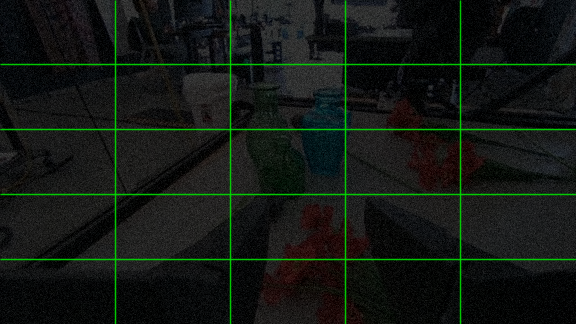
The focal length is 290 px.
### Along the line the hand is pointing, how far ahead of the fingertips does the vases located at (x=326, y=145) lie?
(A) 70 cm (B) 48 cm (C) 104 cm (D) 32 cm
D

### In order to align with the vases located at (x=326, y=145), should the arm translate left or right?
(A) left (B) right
B

